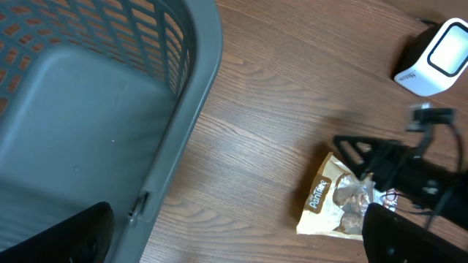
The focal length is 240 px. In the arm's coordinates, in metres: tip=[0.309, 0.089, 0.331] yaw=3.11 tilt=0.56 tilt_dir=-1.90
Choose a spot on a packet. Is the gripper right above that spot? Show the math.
Packet: at (341, 196)
Spot straight below the gripper: (200, 165)
Gap right in the image ≈ 0.255 m
Gap up in the image ≈ -0.055 m
Image right, in the arm's axes = (cos(yaw), sin(yaw)) = (cos(3.11), sin(3.11)) = (-1.000, 0.032)
Image up, in the arm's axes = (-sin(yaw), cos(yaw)) = (-0.032, -1.000)
Move = gap right × image right + gap up × image up = 0.255 × (-1.000, 0.032) + (-0.055) × (-0.032, -1.000) = (-0.253, 0.063) m
Target = tip + move = (0.309, 0.089) + (-0.253, 0.063) = (0.056, 0.152) m
Distance to move = √((-0.253)² + 0.063²) = 0.261 m
Lined up (within 0.02 m)? 0.261 ≥ 0.02, so no
